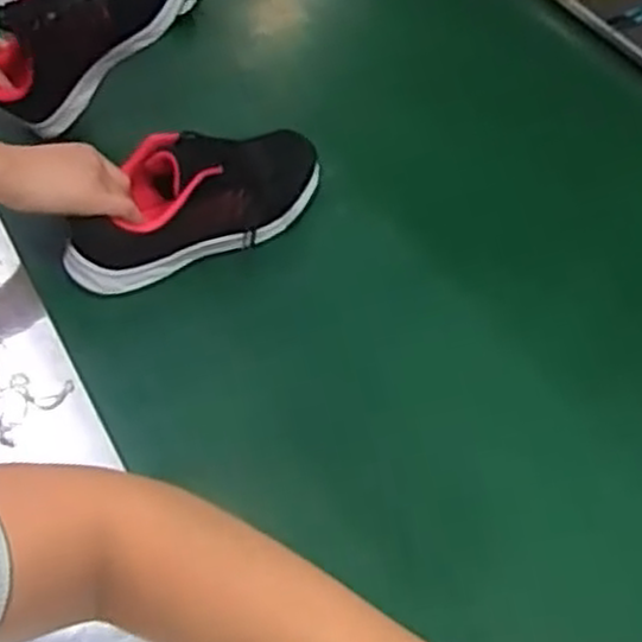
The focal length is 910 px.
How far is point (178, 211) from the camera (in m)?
0.806
